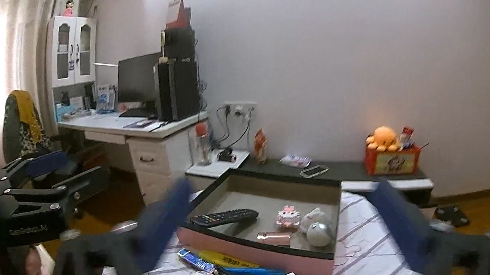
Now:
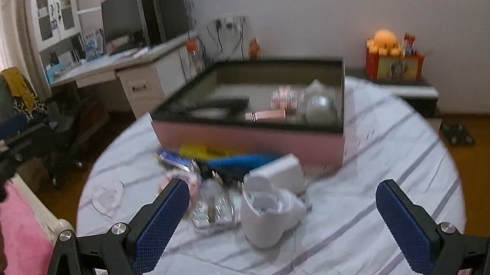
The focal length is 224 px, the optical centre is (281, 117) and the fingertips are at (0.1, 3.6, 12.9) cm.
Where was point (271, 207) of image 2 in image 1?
out of view
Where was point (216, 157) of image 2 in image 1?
[231, 265]
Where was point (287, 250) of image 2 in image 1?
out of view
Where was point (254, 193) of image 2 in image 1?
out of view
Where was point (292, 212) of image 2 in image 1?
out of view
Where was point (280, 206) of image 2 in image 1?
out of view
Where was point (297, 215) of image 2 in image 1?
out of view
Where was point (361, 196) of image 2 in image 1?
out of view
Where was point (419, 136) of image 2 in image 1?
[395, 253]
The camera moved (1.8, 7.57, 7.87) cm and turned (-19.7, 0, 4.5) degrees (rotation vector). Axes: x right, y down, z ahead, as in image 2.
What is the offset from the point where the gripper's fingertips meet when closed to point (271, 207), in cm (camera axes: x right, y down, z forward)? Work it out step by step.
Same point in image 1: out of view, so can't triangulate
Depth: about 18.3 cm
Right of the camera: about -0.9 cm
Down from the camera: about 7.8 cm
Offset = (right, down, depth) - fingertips = (-0.9, 7.8, 18.3) - (0.1, 3.6, 12.9) = (-1.0, 4.2, 5.4) cm
Is that point where the fingertips would close? no
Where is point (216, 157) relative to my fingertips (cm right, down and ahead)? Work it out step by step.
Same point in image 1: (231, 265)
Lens distortion: too large to triangulate
Depth: about 27.2 cm
Right of the camera: about -8.1 cm
Down from the camera: about 5.0 cm
Offset = (right, down, depth) - fingertips = (-8.1, 5.0, 27.2) - (0.1, 3.6, 12.9) = (-8.2, 1.4, 14.3) cm
Is that point where the fingertips would close? no
